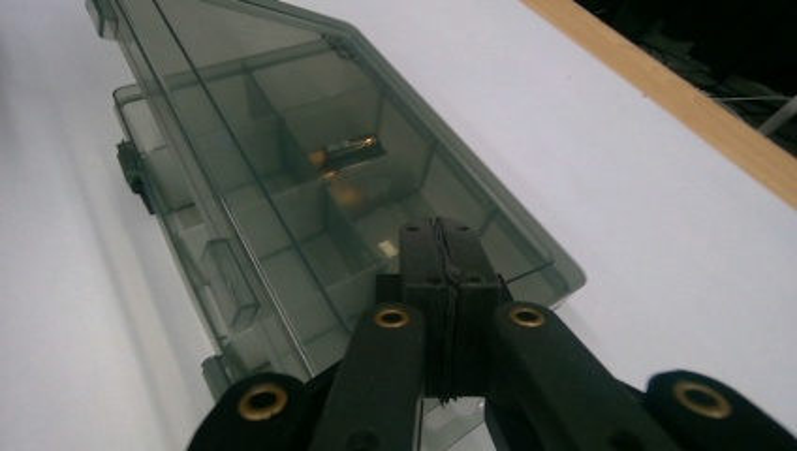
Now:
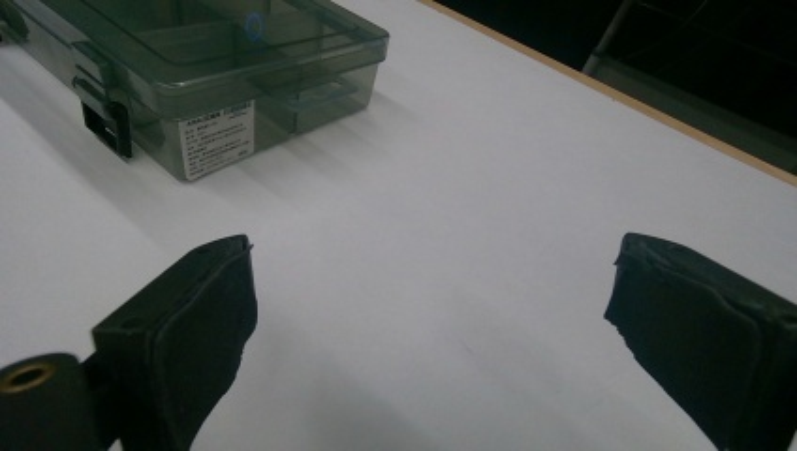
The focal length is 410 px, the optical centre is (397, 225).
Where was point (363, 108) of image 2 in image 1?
hidden
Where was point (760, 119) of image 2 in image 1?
out of view
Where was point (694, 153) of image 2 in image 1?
out of view
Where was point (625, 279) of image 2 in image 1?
on the gripper
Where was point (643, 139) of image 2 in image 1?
out of view
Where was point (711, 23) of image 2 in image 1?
out of view
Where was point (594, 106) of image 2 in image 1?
out of view
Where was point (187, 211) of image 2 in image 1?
out of view
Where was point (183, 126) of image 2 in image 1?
out of view
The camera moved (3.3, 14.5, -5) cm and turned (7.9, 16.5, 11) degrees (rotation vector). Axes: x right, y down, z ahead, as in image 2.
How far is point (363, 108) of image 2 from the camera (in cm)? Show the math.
Same point in image 1: hidden, so can't triangulate
Estimated depth ~ 25.3 cm
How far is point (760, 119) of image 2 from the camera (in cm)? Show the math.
Same point in image 1: out of view, so can't triangulate
Estimated depth ~ 142.8 cm
